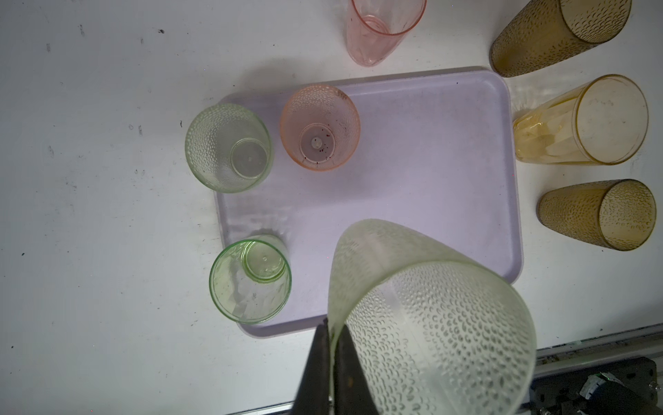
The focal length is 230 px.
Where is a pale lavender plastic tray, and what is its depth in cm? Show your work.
Position in the image: (426, 175)
Edges: (219, 220), (516, 180)
Span in pixels = √((516 − 219)² + (220 − 180)²) = 300 px
True span ≈ 38.3 cm
Distance from the camera = focal length × true span / span in pixels = 230 × 38.3 / 300 = 29.4 cm
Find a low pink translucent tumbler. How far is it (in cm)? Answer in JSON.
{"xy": [364, 38], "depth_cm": 23.2}
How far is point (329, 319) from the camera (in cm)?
9.3
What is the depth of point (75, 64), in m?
0.26
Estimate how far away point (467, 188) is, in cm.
31.1
